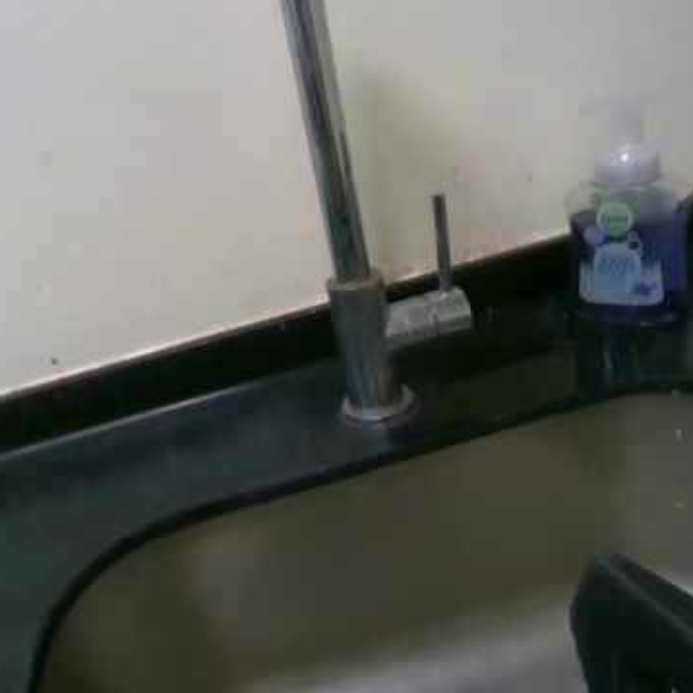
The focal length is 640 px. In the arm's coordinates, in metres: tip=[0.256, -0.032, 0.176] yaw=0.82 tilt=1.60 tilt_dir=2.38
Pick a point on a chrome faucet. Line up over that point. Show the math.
Chrome faucet: pixel (341, 227)
Where the gripper would land: below the picture
Gap right in the picture ≈ 0.032 m
Gap up in the picture ≈ 0.322 m
Picture right, in the arm's axes = (cos(yaw), sin(yaw)) = (cos(0.82), sin(0.82)) = (0.682, 0.731)
Picture up, in the arm's axes = (-sin(yaw), cos(yaw)) = (-0.731, 0.682)
Move = gap right × picture right + gap up × picture up = 0.032 × (0.682, 0.731) + 0.322 × (-0.731, 0.682) = (-0.214, 0.243) m
Target = tip + move = (0.256, -0.032) + (-0.214, 0.243) = (0.042, 0.211) m
Distance to move = √((-0.214)² + 0.243²) = 0.324 m
Lined up before moving (within 0.02 m)? 0.324 ≥ 0.02, so no
